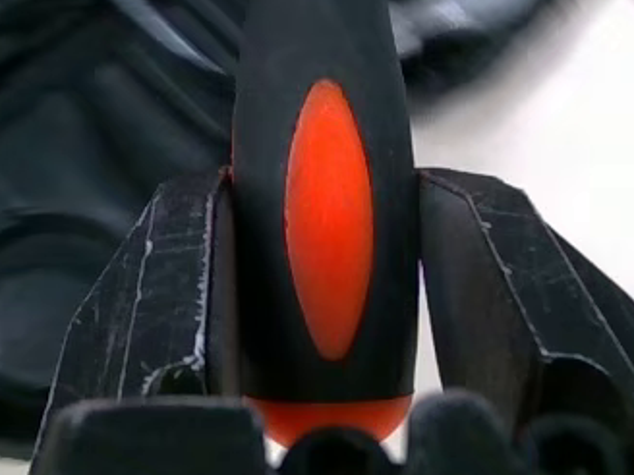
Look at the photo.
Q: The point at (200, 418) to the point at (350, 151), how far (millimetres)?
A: around 49 mm
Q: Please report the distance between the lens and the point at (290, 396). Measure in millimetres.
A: around 98 mm
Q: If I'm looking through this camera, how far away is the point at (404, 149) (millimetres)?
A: around 107 mm
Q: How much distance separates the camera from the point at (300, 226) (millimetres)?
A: around 99 mm
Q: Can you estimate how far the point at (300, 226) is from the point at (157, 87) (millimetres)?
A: around 138 mm
